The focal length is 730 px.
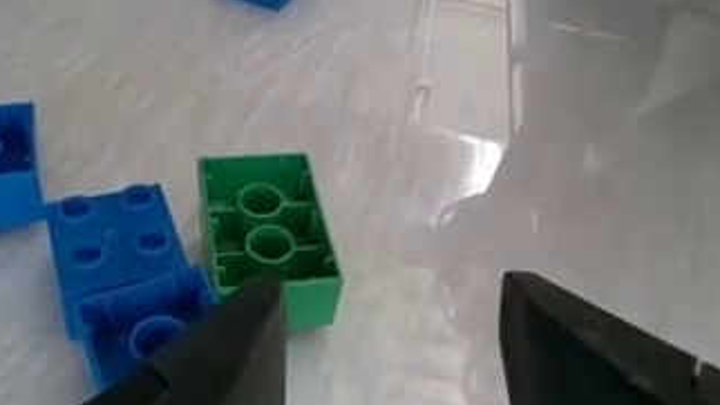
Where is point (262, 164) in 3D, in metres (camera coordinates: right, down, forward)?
(-0.028, -0.011, 0.205)

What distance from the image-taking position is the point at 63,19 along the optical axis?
0.926ft

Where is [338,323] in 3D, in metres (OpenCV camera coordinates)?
(-0.006, 0.033, 0.201)

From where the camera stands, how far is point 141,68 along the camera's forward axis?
26.6 cm

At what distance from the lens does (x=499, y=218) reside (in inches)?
9.52

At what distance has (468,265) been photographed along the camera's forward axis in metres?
0.22

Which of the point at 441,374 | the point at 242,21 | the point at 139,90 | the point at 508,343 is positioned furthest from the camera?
the point at 242,21

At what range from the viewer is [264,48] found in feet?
0.95

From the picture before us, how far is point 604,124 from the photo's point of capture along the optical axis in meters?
0.29

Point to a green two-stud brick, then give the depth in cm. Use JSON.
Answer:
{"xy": [267, 240], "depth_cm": 18.8}

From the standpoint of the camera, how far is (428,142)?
264 mm

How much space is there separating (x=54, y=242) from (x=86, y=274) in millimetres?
14

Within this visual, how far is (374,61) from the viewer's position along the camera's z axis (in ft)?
0.97

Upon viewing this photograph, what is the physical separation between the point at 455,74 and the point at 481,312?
0.12m

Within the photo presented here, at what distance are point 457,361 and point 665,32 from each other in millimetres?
228

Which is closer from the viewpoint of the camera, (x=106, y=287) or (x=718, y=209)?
(x=106, y=287)

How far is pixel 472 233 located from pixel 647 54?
0.16 meters

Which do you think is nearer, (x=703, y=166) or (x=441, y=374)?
(x=441, y=374)
